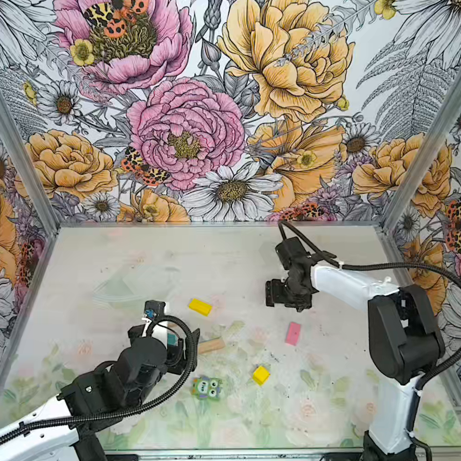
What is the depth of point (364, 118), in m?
0.982
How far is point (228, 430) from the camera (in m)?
0.814
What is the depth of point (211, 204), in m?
1.210
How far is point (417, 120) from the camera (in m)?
0.985
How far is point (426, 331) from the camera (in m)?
0.539
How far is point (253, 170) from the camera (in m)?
1.107
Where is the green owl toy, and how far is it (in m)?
(204, 387), 0.860 m
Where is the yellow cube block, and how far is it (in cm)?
(261, 375), 87.6 cm
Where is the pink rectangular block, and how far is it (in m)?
(292, 335), 0.964 m
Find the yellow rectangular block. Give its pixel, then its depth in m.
(202, 307), 1.021 m
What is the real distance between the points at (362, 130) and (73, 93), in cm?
80.0
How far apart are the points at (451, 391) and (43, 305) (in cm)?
112.9
